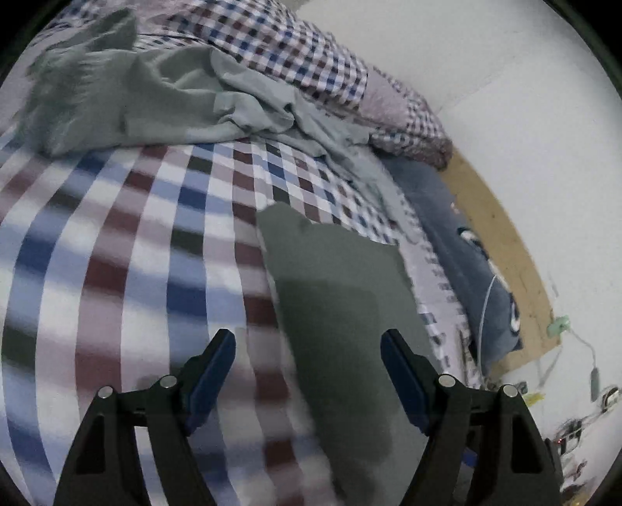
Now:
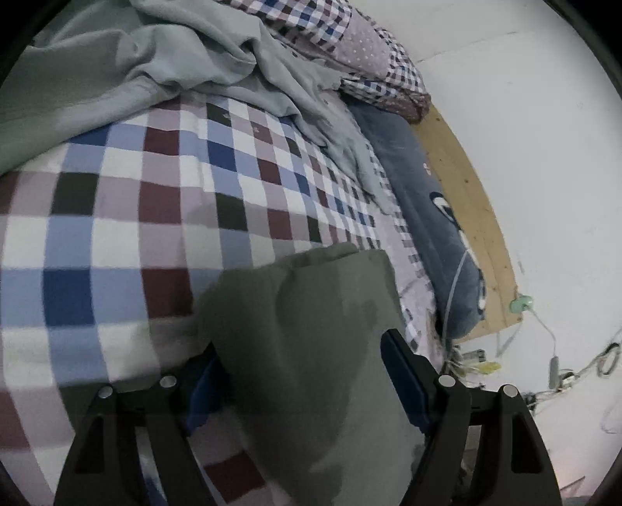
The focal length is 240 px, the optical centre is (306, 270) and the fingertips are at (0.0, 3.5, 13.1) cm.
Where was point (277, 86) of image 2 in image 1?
[310, 136]
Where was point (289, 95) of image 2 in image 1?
[319, 141]
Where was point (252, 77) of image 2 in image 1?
[293, 129]
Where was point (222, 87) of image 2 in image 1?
[274, 134]
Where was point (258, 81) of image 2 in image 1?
[296, 131]
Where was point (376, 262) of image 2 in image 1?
[384, 252]
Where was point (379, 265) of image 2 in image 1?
[387, 254]
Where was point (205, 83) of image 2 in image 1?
[264, 130]
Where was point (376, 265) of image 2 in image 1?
[383, 254]
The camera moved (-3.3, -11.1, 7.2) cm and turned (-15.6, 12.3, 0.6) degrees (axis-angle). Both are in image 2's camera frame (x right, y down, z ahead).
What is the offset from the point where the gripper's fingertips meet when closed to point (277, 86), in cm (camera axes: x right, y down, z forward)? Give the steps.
In image 1: (310, 136)
Lens distortion: too large to triangulate
Depth ≈ 21.5 cm
Right of the camera ≈ -3.3 cm
Down from the camera ≈ -21.1 cm
Offset = (right, down, depth) - fingertips = (-3.3, -21.1, 21.5) - (0.0, 3.5, 13.1) = (-3.3, -24.6, 8.4) cm
Is that point where the fingertips would close? no
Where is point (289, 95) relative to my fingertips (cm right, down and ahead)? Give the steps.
In image 1: (319, 141)
Lens distortion: too large to triangulate
Depth ≈ 23.1 cm
Right of the camera ≈ -2.0 cm
Down from the camera ≈ -21.0 cm
Offset = (right, down, depth) - fingertips = (-2.0, -21.0, 23.1) - (0.0, 3.5, 13.1) = (-2.0, -24.5, 10.0) cm
Is that point where the fingertips would close? no
